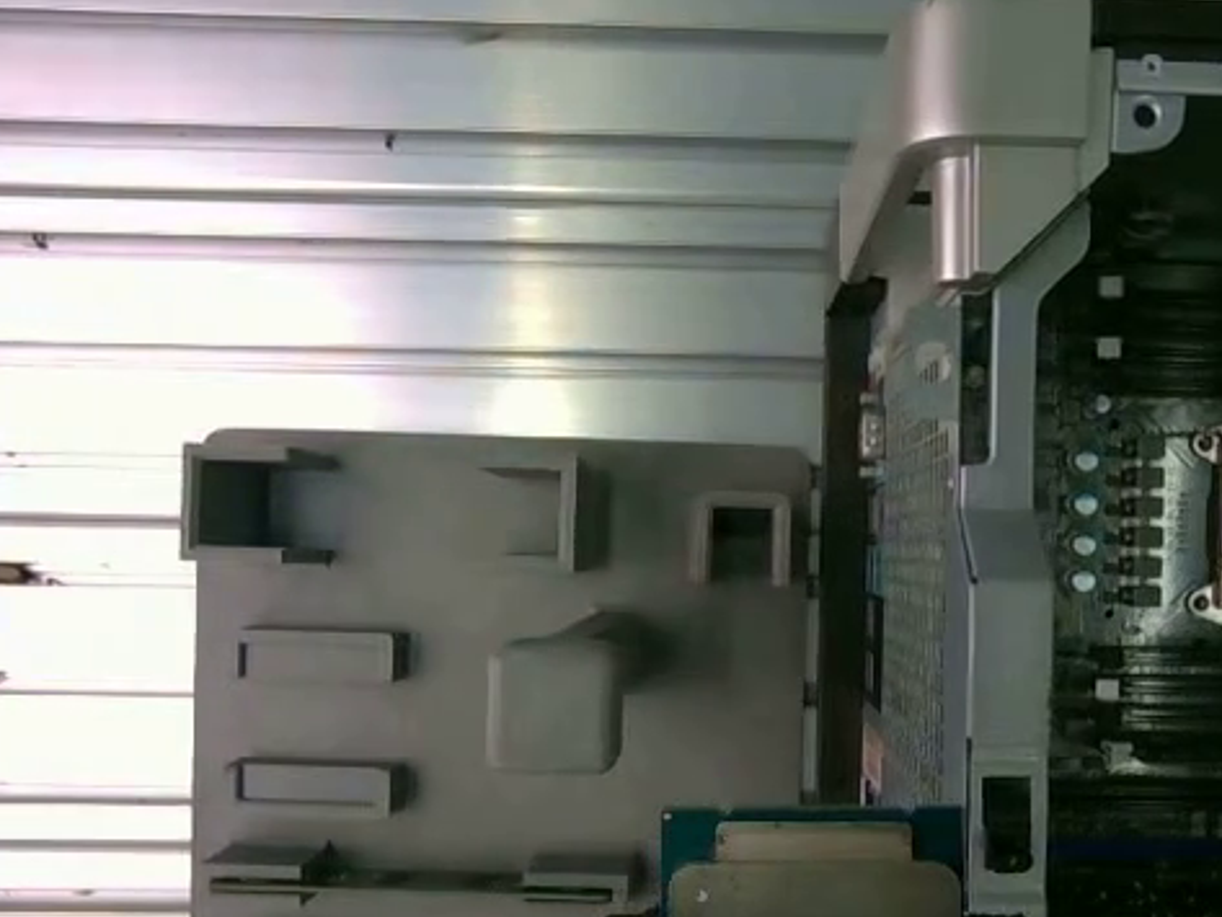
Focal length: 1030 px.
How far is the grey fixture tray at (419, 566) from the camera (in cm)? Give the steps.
Physical span: about 21.5 cm
Edge pixels: (194, 721), (803, 732)
Apparent span = sqrt((803 - 194)^2 + (732 - 721)^2) = 609 px
Distance from the camera = focal length * physical span / apparent span = 1030 * 21.5 / 609 = 36.4 cm
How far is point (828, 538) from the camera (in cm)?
35.8
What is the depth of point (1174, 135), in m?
0.208
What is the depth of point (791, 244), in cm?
36.8
